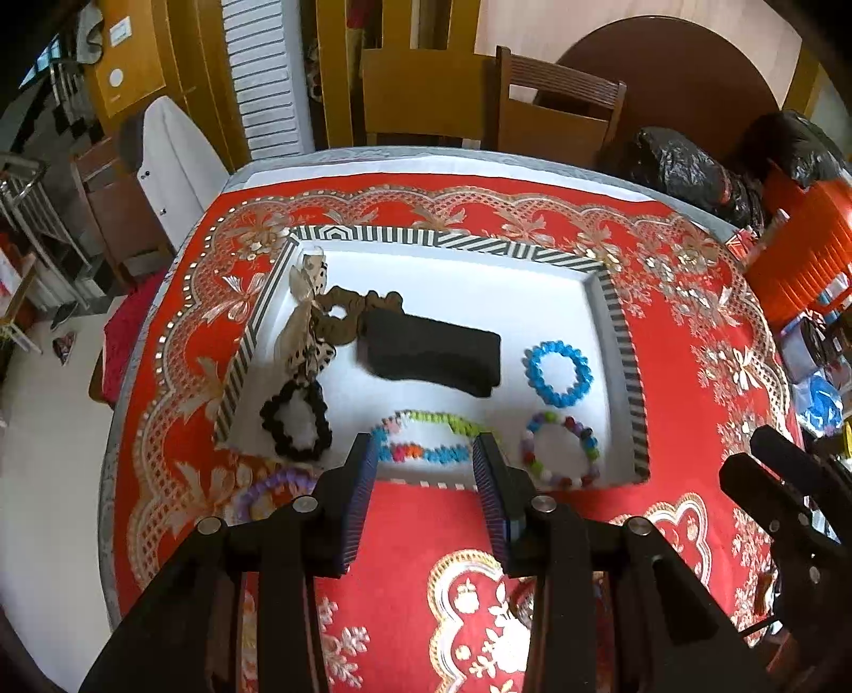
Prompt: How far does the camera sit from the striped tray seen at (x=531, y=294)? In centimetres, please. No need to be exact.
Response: About 32 centimeters.

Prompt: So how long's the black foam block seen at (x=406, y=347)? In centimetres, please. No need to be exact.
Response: About 11 centimeters.

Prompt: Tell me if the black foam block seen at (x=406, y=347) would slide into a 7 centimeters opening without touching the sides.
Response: Yes.

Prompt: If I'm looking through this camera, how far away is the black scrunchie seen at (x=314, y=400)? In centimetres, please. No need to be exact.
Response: About 24 centimeters.

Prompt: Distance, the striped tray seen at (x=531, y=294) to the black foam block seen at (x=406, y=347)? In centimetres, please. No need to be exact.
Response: About 15 centimeters.

